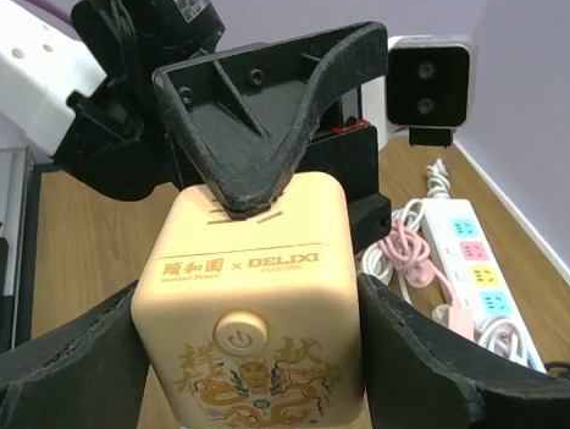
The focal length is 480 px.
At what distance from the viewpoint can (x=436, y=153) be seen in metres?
0.859

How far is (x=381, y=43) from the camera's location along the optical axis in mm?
210

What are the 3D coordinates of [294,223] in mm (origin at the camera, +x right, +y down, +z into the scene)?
(3, 2, 131)

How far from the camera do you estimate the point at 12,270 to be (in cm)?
58.7

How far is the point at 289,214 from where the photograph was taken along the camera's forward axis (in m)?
0.134

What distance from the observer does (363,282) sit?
0.136 m

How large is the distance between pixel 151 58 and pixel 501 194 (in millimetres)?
696

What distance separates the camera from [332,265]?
0.378 ft

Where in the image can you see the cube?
[247, 295]

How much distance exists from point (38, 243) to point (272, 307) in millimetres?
608

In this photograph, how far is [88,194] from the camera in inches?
27.36

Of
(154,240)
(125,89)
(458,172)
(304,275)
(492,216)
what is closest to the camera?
(304,275)

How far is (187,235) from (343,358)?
2.06 inches

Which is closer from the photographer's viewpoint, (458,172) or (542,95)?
(542,95)

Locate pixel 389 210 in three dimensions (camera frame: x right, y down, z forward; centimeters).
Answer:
(5.5, -0.2, 25.5)

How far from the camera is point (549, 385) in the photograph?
6.7 cm

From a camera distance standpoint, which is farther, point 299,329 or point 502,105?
point 502,105

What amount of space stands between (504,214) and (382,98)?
59.6 cm
